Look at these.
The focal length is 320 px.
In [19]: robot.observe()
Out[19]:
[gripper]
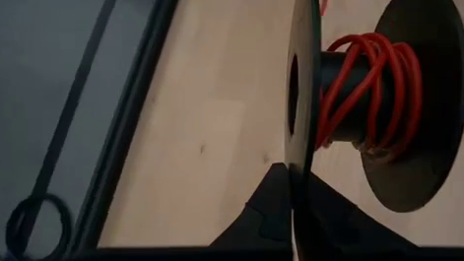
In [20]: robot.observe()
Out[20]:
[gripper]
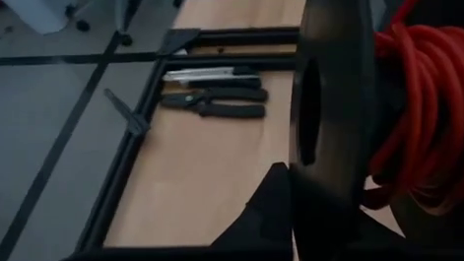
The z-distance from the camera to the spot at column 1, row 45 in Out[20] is 2.184 m.
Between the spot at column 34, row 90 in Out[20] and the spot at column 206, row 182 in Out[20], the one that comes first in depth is the spot at column 206, row 182 in Out[20].
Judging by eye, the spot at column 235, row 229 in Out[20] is 0.064 m from the camera.
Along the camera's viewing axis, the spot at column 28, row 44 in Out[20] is 2.117 m out.
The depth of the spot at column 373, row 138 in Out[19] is 0.098 m.
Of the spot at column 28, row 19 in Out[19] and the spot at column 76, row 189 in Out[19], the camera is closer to the spot at column 76, row 189 in Out[19].
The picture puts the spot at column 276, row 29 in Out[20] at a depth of 0.486 m.
